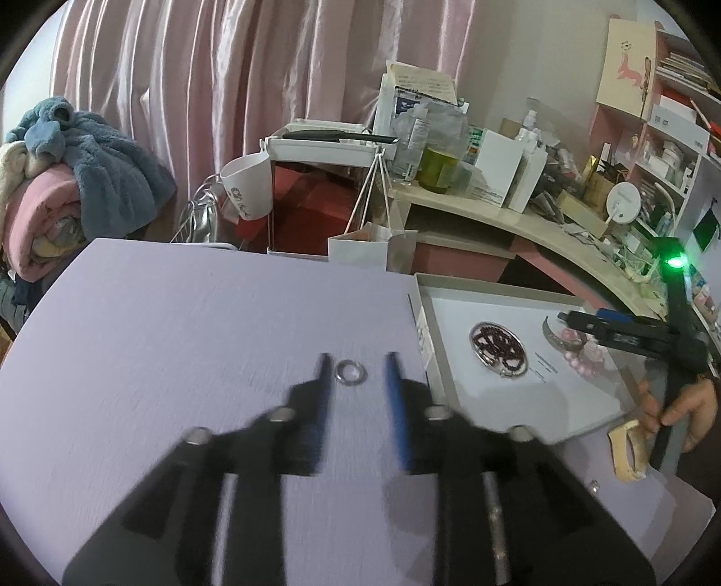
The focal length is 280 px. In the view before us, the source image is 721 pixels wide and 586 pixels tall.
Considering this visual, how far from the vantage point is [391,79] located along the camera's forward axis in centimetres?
52.4

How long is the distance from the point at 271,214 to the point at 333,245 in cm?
14.9

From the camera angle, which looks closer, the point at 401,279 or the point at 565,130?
the point at 401,279

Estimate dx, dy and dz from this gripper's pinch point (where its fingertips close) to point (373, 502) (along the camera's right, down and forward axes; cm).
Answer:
(0.9, 9.5, 0.8)

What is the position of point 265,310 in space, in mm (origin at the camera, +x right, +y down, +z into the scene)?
(-85, 15, 241)

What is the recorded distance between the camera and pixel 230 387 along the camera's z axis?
180 mm

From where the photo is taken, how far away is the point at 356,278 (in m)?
0.297

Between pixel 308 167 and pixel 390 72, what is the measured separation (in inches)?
13.26

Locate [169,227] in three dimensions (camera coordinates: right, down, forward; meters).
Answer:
(-0.736, -0.259, 0.867)

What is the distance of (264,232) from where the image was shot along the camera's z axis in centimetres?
56.8

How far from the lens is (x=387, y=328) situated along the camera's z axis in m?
0.251

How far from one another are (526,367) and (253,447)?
268 millimetres

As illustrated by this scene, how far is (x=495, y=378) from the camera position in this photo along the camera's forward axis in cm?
22.5

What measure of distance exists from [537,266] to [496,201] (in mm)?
208

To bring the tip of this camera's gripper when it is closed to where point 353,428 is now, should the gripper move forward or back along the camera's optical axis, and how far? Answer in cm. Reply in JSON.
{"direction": "forward", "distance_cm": 4.6}

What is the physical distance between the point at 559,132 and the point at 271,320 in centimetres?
118.8

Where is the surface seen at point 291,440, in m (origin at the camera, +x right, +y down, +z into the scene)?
(-0.019, 0.040, 0.067)

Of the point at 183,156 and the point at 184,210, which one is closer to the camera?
the point at 184,210

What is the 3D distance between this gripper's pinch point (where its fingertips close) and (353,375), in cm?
8.4

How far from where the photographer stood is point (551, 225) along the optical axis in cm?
69.3

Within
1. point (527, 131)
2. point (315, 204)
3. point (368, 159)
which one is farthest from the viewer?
point (527, 131)

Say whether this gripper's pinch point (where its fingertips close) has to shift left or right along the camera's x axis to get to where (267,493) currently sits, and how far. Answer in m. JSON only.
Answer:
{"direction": "left", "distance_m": 0.020}

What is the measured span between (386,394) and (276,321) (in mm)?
112

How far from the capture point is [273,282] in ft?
0.887

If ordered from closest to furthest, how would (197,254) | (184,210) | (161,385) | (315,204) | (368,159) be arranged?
(161,385), (197,254), (368,159), (315,204), (184,210)

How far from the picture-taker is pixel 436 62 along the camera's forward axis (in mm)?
629

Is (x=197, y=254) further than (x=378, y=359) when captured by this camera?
Yes
